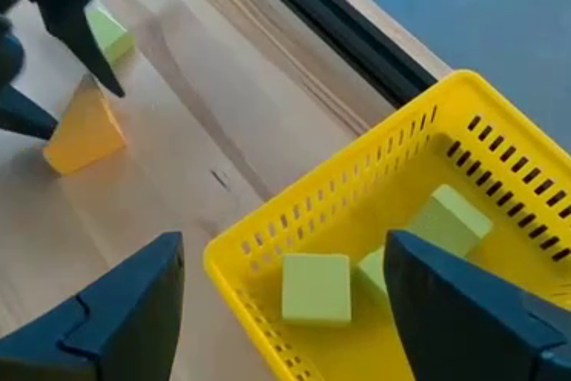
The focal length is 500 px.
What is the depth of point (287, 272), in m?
0.229
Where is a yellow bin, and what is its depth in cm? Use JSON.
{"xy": [568, 245], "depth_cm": 23.0}
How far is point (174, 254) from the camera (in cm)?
9.3
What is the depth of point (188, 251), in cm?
27.1
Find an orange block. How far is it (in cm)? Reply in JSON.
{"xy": [88, 137], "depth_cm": 28.2}
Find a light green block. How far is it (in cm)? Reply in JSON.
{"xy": [316, 304], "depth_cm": 22.0}
